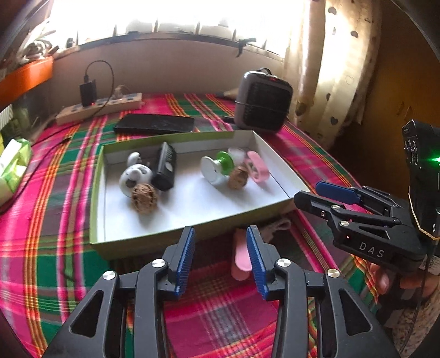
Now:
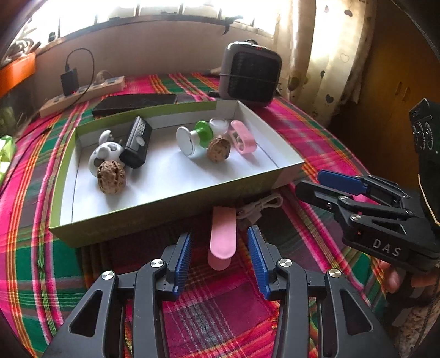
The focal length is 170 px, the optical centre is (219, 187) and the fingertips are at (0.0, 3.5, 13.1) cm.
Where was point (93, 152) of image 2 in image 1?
[124, 173]
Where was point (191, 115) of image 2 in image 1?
[211, 143]
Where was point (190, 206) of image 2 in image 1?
[216, 229]
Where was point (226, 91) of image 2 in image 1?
[241, 119]
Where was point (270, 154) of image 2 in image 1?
[280, 183]
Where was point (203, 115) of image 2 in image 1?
[222, 143]
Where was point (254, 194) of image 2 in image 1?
[267, 219]
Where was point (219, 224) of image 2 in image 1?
[241, 244]
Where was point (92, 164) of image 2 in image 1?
[124, 184]
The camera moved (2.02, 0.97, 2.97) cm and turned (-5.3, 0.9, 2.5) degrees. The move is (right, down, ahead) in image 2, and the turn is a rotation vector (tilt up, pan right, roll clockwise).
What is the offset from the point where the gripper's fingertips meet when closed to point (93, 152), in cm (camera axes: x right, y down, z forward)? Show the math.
Match in image 1: (124, 173)
Lens distortion: too large to triangulate
Depth by eye ≈ 14.0 cm
Right of the camera ≈ -13.3 cm
Down from the camera ≈ -3.6 cm
From the fingertips = (right, down, depth) - fingertips = (-13.3, -3.6, 14.0) - (0.0, 3.5, 13.1) = (-13.3, -7.1, 0.9) cm
Would closing now pinch that exact spot? no
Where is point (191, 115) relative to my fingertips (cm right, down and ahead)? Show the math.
Match in image 1: (211, 143)
Lens distortion: too large to triangulate
Depth by eye ≈ 22.3 cm
Right of the camera ≈ -4.1 cm
Down from the camera ≈ -10.1 cm
From the fingertips = (right, down, depth) - fingertips = (-4.1, -10.1, 22.3) - (0.0, 3.5, 13.1) = (-4.1, -13.6, 9.2) cm
Would closing now pinch that exact spot? no
